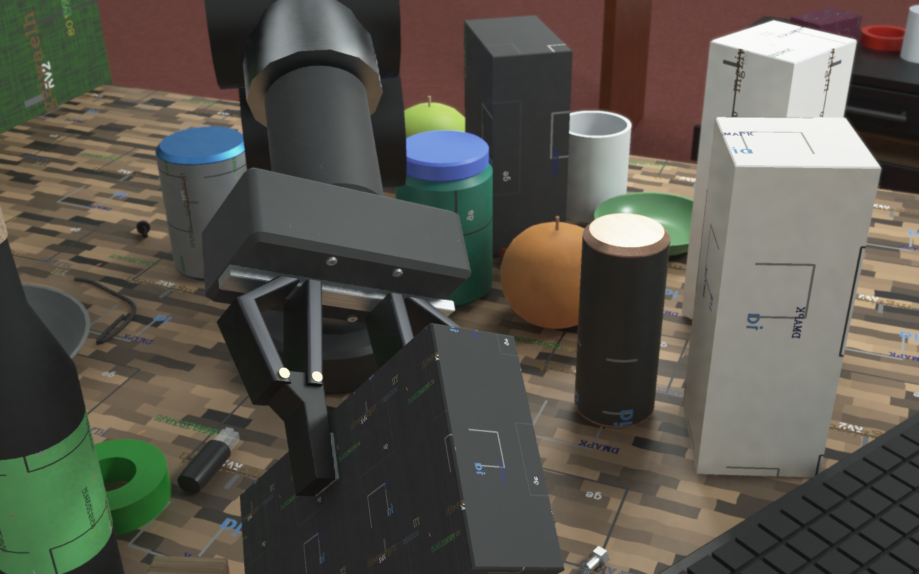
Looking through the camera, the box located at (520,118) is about 32.9 inches away.
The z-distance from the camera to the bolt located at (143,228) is 36.7 inches.
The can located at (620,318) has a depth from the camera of 25.2 inches.
